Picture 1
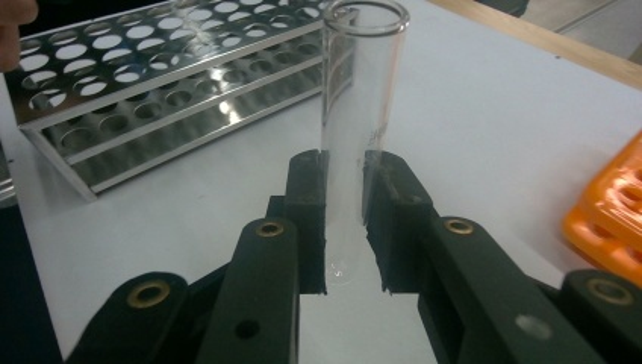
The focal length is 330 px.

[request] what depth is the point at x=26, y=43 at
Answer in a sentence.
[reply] The point at x=26, y=43 appears at a camera distance of 22.9 centimeters.
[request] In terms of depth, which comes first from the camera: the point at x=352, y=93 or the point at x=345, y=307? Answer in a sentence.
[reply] Between the point at x=352, y=93 and the point at x=345, y=307, the lens is nearest to the point at x=352, y=93.
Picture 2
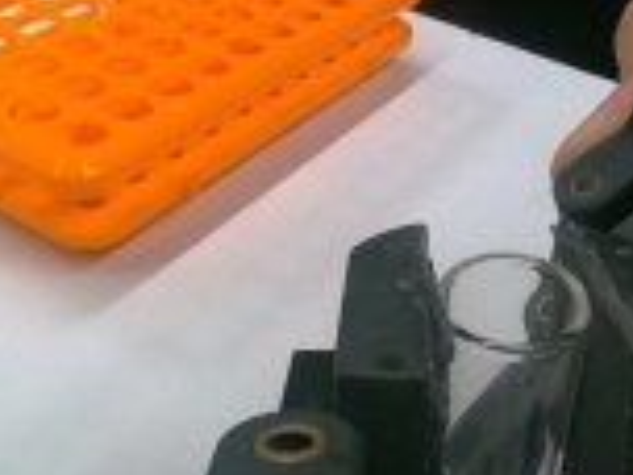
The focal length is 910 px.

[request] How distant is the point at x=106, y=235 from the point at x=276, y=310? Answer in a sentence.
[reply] The point at x=276, y=310 and the point at x=106, y=235 are 6.5 centimeters apart.
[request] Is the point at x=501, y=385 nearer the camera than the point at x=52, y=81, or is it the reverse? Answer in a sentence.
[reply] Looking at the point at x=501, y=385 and the point at x=52, y=81, the camera sits closer to the point at x=501, y=385.
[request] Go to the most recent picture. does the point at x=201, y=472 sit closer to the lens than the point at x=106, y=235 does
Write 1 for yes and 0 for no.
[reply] 1
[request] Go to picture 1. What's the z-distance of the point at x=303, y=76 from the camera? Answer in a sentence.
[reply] The distance from the camera to the point at x=303, y=76 comes out to 29.3 centimeters.
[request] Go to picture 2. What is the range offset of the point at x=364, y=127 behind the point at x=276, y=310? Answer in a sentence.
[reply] The depth gap between the point at x=276, y=310 and the farther point at x=364, y=127 is 10.3 centimeters.
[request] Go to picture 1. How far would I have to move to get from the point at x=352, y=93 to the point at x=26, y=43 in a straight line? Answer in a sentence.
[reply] A string stretched from the point at x=352, y=93 to the point at x=26, y=43 would measure 27.8 centimeters.
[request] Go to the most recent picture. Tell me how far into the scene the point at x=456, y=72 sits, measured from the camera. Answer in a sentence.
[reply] The point at x=456, y=72 is at a depth of 48.1 centimeters.
